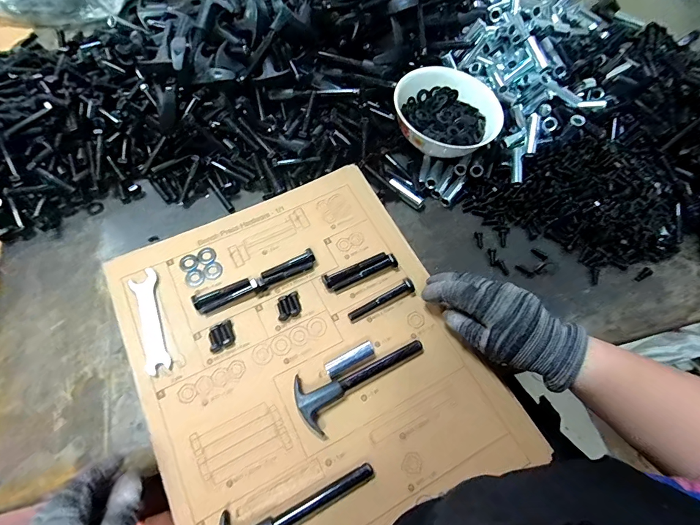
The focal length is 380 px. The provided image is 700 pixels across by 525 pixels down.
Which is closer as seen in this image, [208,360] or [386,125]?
[208,360]

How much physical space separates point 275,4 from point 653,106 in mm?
533

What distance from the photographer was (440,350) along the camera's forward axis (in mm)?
376

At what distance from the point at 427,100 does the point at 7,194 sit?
531 millimetres

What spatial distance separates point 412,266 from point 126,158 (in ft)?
1.259

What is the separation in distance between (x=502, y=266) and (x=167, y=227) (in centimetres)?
41.1

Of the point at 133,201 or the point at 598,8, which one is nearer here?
the point at 133,201

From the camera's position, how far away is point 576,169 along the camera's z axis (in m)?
0.470

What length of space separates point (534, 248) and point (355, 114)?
29.2 centimetres

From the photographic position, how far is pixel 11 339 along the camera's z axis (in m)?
0.396

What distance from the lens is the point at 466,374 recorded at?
0.365 m

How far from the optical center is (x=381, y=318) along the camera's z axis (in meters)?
0.393

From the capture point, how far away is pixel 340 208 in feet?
1.476

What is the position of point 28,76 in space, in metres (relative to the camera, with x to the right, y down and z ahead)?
(-0.414, -0.239, 0.485)

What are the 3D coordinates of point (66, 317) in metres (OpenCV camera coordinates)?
(-0.306, 0.059, 0.406)

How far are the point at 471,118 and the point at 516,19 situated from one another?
0.571ft

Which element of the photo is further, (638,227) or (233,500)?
(638,227)

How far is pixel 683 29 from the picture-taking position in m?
0.818

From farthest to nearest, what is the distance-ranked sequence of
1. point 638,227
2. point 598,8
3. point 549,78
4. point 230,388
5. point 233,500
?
point 598,8 → point 549,78 → point 638,227 → point 230,388 → point 233,500

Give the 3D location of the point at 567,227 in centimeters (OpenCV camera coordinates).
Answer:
(26.9, -4.3, 46.5)

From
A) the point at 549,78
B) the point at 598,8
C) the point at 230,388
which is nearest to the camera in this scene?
the point at 230,388

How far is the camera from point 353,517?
31.4cm

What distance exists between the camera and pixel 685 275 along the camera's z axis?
0.457 meters
